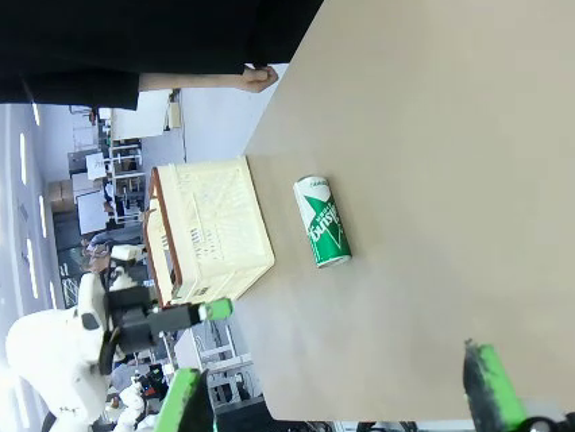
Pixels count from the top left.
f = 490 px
Which is farther away in this picture, pixel (552, 188) or pixel (486, 220)? Reply in plain English.
Of pixel (552, 188) and pixel (486, 220), the one with the larger depth is pixel (486, 220).

How far away from the viewer does pixel (555, 8) sit? Round it. Reply in plain English.
Along the camera's viewing axis, pixel (555, 8) is 0.34 m out.

How far off is pixel (182, 130) from whoever took this picture? Round it. Reply in plain English.
From where the picture was taken, pixel (182, 130) is about 5.25 m away.

Guess how far pixel (307, 400) is from the lens. Round it. Reply in plain English.
The camera sees pixel (307, 400) at a depth of 0.96 m.

I wonder if pixel (437, 27) is further away from the camera than pixel (108, 228).
no

How far does pixel (486, 220) sit from pixel (437, 27)? Round it. Reply in plain English.
Pixel (437, 27) and pixel (486, 220) are 0.21 m apart.

What's the as-the-crow-flies distance from pixel (108, 228) to pixel (307, 400)? Round it. Reply in plain English.
The estimated distance from pixel (307, 400) to pixel (108, 228) is 4.75 m.

